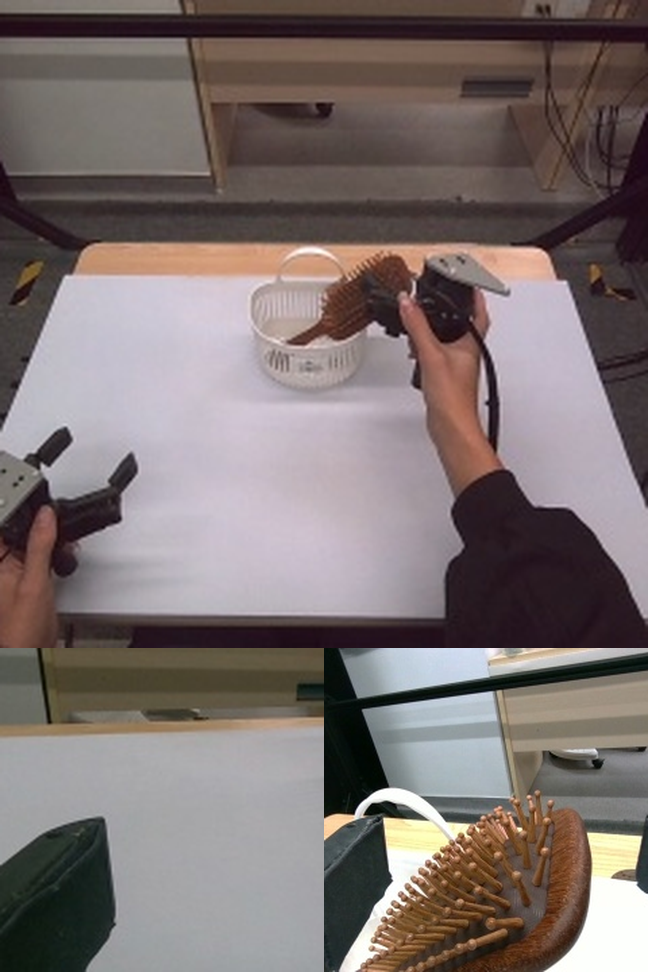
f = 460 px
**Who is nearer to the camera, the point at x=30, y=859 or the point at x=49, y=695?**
The point at x=30, y=859

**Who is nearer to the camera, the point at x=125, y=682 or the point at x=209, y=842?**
The point at x=209, y=842

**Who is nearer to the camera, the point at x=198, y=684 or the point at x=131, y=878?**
The point at x=131, y=878

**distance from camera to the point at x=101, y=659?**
1.40 metres

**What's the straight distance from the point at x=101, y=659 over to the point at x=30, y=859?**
1.40 metres

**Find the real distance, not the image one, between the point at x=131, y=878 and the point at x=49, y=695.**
1.25 metres

